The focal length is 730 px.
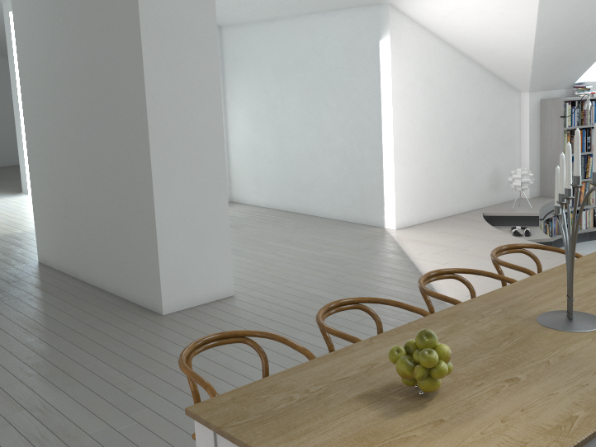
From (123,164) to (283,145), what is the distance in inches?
164

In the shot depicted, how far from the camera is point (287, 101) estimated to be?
9.76 metres

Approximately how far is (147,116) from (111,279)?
5.61 ft

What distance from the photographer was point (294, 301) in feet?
20.2

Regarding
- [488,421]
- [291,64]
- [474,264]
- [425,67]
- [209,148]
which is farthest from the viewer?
[291,64]

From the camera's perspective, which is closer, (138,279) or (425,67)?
(138,279)

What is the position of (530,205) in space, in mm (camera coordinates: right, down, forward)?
(3015, -233, 9499)

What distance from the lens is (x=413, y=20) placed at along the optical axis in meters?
8.43

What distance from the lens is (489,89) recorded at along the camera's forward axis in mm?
9532

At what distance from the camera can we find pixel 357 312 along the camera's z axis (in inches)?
227

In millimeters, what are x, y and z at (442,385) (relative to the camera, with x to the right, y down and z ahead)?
(493, 551, 2525)

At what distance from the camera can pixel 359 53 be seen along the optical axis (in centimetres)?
860

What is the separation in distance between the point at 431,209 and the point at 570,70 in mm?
2848

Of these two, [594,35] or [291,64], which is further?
[291,64]

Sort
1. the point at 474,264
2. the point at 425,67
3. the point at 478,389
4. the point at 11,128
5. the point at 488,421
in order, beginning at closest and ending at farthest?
the point at 488,421 → the point at 478,389 → the point at 474,264 → the point at 425,67 → the point at 11,128

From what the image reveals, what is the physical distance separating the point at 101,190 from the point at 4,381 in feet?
6.99

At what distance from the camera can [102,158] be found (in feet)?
20.8

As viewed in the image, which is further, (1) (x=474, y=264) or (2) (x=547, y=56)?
(2) (x=547, y=56)

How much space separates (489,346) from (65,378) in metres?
3.00

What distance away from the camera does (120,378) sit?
15.5ft

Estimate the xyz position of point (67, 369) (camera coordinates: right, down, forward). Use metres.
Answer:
(-1.54, 0.97, 4.94)

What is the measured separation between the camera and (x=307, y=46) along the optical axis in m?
9.28

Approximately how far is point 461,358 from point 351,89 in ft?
21.1
